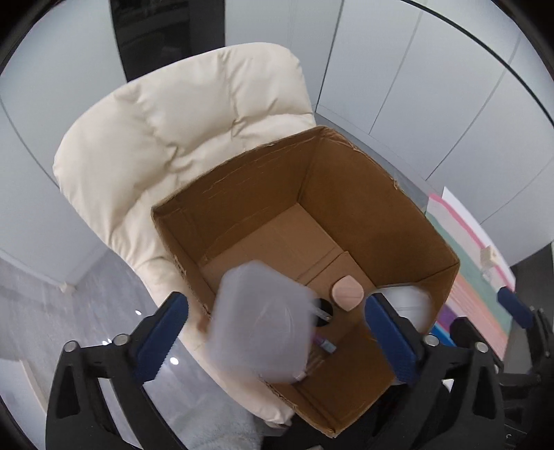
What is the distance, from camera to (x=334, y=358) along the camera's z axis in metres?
0.311

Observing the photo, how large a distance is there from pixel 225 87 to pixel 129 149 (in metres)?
0.203

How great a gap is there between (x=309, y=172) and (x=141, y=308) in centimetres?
79.8

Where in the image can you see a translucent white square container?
(260,325)

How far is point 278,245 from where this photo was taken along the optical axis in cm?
42.7

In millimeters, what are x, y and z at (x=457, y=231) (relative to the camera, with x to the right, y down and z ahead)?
(535, -7, 458)

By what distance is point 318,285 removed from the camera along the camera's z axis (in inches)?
15.65

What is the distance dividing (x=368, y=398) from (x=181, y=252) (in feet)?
0.934

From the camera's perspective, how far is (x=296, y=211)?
467mm

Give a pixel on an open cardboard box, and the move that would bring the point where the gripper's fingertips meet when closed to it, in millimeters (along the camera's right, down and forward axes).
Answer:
[346,194], offset (120, -102, 213)

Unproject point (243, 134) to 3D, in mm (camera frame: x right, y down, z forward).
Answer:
(-66, -205, 405)

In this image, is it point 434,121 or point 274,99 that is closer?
point 274,99

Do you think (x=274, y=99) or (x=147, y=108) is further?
(x=274, y=99)

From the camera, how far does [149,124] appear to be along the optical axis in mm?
257

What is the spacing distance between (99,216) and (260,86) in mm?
359

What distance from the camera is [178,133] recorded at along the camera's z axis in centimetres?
30.0

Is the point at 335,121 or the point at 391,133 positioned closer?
the point at 391,133

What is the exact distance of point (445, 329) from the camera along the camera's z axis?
337 mm

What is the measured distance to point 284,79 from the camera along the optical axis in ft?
1.130

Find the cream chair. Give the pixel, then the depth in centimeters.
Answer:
[180,132], 30.2 centimeters
